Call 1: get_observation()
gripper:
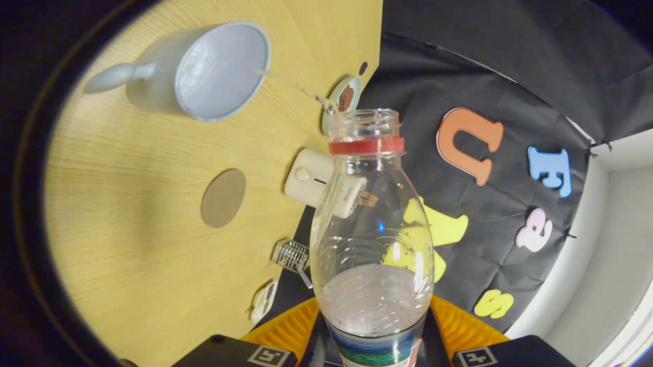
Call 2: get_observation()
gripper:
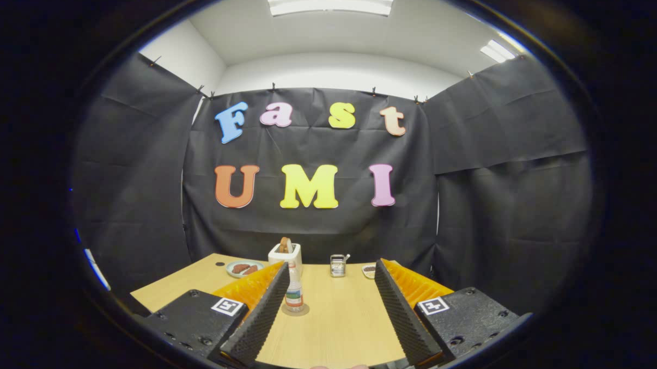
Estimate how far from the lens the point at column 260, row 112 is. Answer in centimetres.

121.1 cm

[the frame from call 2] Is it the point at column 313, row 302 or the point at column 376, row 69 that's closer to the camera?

the point at column 313, row 302

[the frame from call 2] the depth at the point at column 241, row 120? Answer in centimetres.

119.4 cm

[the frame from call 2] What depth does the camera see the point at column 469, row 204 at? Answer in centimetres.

80.9 cm

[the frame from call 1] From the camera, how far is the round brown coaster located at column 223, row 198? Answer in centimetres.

39.5 cm

